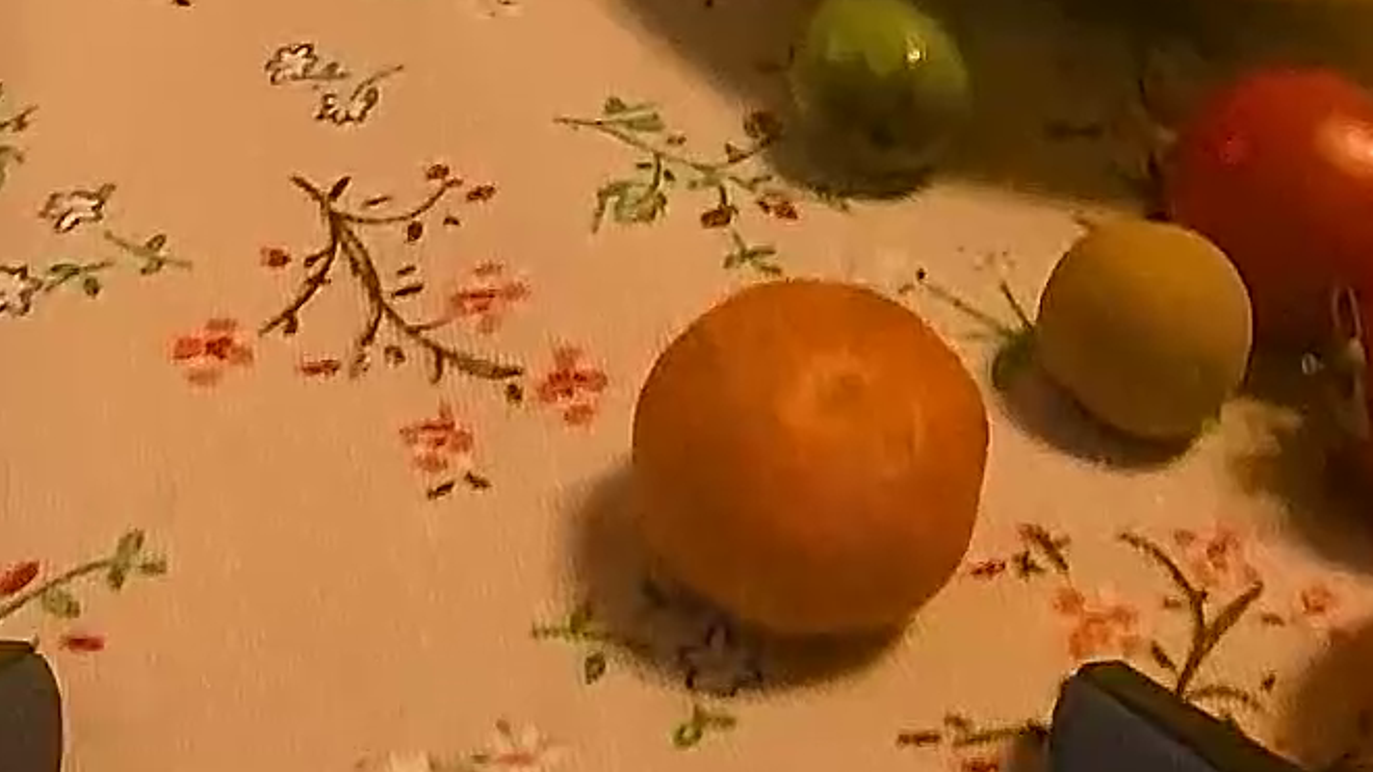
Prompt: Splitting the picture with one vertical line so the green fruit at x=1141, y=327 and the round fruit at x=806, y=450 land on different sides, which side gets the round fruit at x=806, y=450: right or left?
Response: left

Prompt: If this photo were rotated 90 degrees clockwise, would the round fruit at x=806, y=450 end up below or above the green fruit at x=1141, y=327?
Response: above

